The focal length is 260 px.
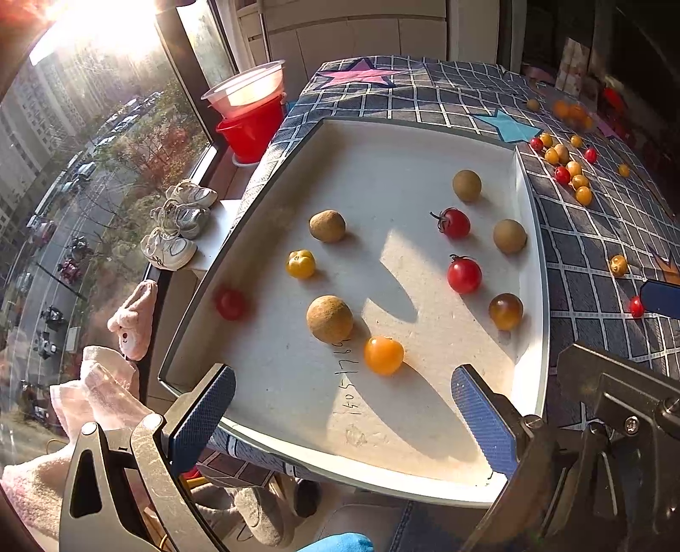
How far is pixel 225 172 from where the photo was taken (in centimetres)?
110.5

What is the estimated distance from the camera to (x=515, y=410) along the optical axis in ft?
0.22

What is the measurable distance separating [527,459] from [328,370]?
0.12 m

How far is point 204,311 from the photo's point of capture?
155 mm

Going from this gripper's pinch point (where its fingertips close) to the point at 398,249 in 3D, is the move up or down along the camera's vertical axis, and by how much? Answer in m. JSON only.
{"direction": "up", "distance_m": 0.064}

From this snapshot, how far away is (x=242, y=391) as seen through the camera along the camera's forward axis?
14.9 centimetres

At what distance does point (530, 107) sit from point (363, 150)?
14.42 inches

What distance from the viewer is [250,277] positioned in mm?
186

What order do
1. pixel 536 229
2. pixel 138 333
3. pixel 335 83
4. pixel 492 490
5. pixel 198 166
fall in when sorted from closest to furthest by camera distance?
1. pixel 492 490
2. pixel 536 229
3. pixel 335 83
4. pixel 138 333
5. pixel 198 166

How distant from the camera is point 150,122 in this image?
70.7cm

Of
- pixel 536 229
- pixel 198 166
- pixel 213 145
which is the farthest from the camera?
pixel 213 145

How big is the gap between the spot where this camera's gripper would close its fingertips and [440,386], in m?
0.06

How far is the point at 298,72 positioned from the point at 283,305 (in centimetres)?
167.0

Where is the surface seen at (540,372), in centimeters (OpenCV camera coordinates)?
(10.3, 4.3, 10.4)

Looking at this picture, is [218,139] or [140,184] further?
[218,139]

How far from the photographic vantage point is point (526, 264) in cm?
15.5

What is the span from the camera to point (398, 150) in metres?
0.24

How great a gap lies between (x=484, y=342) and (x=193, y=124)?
4.670 feet

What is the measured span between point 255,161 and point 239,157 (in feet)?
0.29

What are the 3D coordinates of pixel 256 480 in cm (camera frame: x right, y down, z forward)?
(-9.4, 20.6, 21.8)

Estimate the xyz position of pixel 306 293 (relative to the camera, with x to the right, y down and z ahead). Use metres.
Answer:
(-0.024, 0.002, 0.175)

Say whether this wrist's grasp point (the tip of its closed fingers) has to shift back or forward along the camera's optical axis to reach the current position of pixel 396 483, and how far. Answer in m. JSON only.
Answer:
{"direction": "back", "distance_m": 0.029}

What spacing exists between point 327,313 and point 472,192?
15.6 centimetres

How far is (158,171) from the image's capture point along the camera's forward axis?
81.9cm

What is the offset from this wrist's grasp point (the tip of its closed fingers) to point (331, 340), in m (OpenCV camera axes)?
(-0.006, -0.007, 0.015)

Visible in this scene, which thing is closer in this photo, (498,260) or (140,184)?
(498,260)
